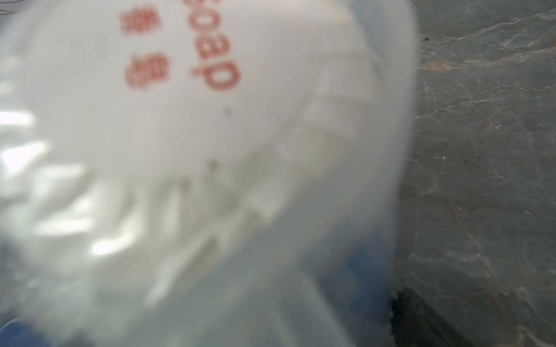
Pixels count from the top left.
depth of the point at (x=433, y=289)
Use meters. Around 0.136m.
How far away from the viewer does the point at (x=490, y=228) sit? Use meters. Around 0.141m.
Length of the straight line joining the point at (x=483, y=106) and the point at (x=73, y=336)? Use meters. Around 0.249m.
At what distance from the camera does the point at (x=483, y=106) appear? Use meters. Around 0.176m.
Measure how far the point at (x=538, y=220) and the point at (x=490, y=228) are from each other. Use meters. Around 0.020m.
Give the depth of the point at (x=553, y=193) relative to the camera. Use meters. Around 0.140m.
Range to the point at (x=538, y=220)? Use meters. Around 0.136m.
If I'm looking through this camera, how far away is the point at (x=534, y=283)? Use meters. Around 0.125m.
